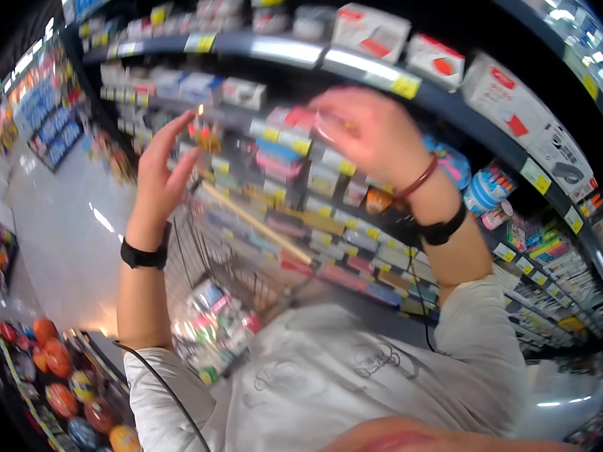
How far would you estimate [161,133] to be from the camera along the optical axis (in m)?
0.233

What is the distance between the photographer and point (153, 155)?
22.4cm

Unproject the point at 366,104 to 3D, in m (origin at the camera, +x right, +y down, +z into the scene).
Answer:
(0.061, -0.118, 0.196)

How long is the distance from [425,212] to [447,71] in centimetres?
26.6

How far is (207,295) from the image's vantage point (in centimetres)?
101.1

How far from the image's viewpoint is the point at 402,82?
0.946 feet

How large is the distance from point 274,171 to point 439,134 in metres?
0.490

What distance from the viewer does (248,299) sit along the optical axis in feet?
3.392

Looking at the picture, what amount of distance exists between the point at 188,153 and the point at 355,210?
632 millimetres

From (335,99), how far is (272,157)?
0.477m

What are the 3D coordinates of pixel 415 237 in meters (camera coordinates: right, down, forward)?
(0.150, 0.015, 0.281)

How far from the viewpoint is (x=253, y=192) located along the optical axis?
36.92 inches

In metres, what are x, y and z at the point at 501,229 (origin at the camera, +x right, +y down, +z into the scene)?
(0.550, 0.006, 0.462)

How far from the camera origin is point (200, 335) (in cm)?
90.1

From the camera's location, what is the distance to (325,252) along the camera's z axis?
1.155 m

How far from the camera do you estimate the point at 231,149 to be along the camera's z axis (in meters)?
0.817

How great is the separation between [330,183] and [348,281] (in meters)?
0.760

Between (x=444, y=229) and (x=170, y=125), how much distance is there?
35.3 cm
